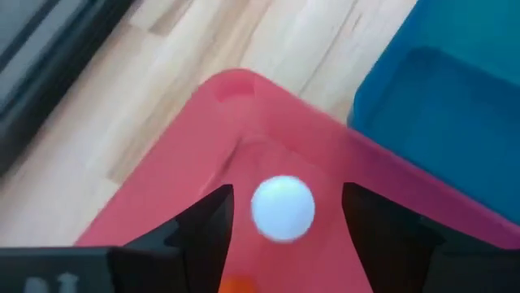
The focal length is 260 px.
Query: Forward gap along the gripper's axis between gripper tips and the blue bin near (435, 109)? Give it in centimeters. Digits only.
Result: 8.0
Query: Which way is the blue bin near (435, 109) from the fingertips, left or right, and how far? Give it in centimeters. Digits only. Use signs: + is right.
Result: 10.8
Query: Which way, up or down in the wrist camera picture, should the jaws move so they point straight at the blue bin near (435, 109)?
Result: up
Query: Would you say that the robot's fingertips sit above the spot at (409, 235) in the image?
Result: yes
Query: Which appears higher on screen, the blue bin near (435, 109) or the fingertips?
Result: the blue bin near (435, 109)
